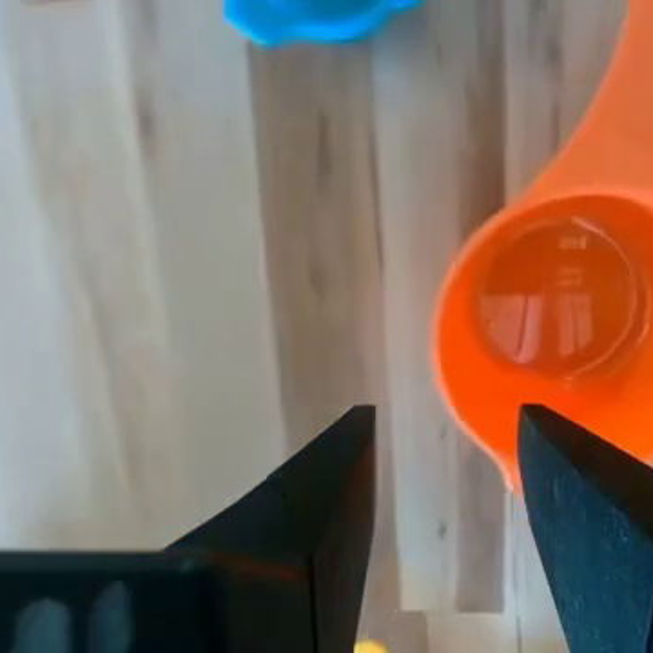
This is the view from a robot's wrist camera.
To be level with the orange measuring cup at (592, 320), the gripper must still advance 105 millimeters.
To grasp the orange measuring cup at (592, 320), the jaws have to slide right.
